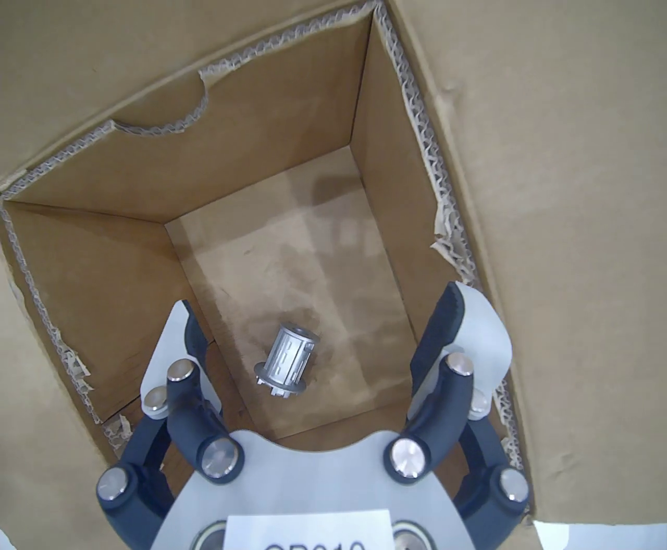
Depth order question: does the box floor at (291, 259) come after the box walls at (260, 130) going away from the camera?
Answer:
Yep.
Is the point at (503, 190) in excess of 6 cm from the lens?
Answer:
Yep.
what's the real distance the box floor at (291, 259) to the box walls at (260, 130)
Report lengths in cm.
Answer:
I get 13.3 cm.
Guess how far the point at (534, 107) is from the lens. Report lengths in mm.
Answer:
92 mm, roughly.
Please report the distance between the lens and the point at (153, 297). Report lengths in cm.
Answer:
Somewhere near 21.8 cm.
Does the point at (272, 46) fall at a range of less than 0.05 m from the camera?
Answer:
Nope.
